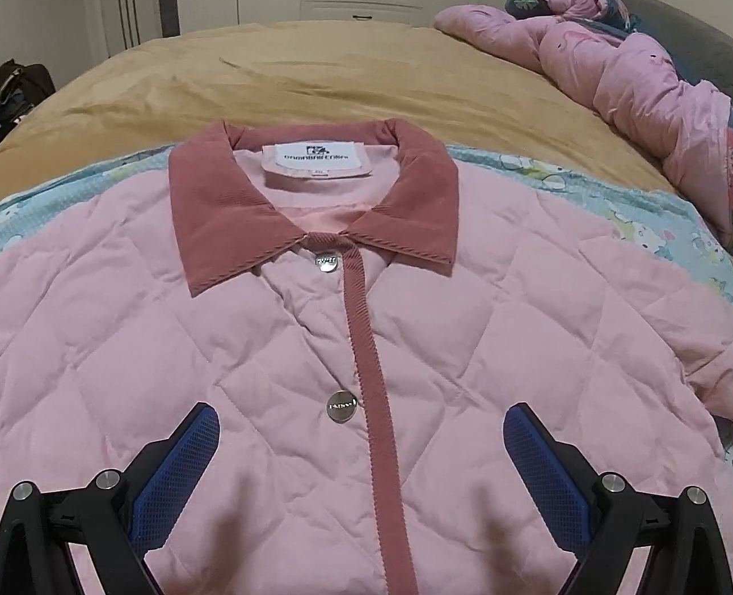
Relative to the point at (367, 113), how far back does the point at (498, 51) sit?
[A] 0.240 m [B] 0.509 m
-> B
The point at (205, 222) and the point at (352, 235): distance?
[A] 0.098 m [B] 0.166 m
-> A
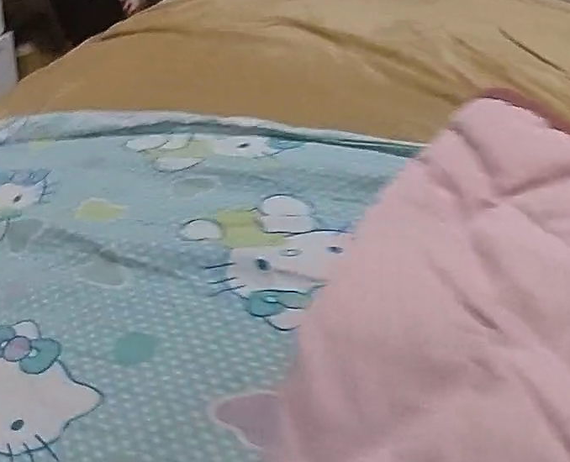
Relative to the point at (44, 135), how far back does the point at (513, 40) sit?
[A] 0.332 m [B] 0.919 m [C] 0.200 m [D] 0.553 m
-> A
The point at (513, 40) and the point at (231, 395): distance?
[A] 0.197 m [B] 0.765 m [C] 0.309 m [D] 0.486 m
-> B
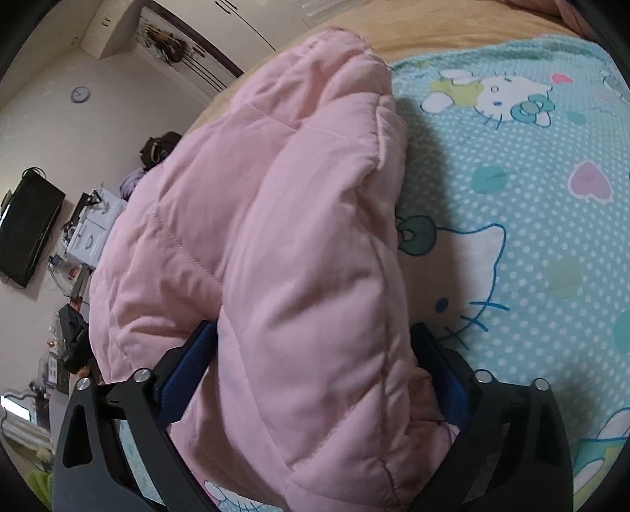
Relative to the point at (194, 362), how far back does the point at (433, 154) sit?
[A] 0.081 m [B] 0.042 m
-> B
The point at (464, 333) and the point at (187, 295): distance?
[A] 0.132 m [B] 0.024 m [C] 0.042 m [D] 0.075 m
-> A
